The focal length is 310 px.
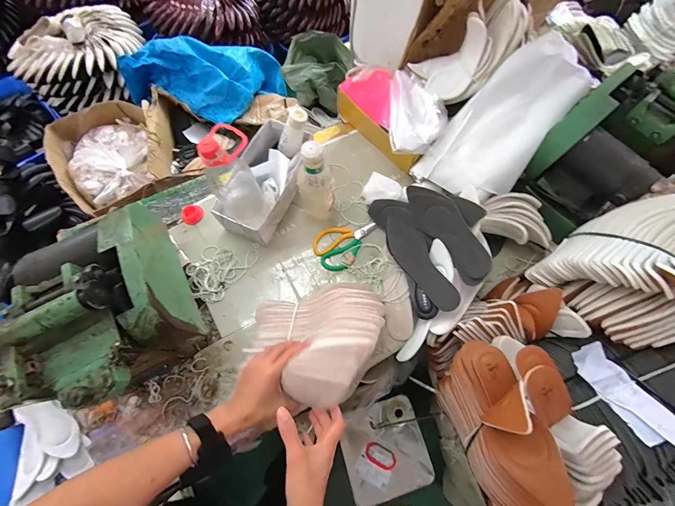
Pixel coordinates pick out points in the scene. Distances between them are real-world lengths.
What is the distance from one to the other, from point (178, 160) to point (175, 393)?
2.917ft

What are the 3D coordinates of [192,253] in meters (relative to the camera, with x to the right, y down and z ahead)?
(-0.343, 0.001, 0.726)

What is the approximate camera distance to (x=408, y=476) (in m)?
0.842

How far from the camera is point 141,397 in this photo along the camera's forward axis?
598mm

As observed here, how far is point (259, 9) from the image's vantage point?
1.496m

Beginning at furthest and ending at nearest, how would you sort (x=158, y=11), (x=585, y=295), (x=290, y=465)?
1. (x=158, y=11)
2. (x=585, y=295)
3. (x=290, y=465)

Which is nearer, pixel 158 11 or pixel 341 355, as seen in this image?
pixel 341 355

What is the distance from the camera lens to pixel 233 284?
692mm

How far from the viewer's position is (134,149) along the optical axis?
3.859ft

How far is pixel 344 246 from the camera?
2.376 ft

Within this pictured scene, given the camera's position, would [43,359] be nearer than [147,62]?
Yes

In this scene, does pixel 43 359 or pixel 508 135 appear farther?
pixel 508 135

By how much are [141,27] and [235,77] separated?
2.222 feet

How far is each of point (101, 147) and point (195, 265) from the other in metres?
0.856

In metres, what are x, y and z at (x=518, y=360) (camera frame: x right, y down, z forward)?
(0.264, 0.157, 0.445)

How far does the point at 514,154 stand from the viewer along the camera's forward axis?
2.107ft

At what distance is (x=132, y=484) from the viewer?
334 millimetres

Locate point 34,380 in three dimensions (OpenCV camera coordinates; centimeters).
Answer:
(-40.7, 17.2, 41.2)

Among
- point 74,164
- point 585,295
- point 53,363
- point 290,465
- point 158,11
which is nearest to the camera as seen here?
point 290,465

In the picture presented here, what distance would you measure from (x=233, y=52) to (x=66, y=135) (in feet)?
2.394

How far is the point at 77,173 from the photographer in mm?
1130

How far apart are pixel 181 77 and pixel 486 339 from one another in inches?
58.65

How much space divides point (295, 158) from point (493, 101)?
44.8cm
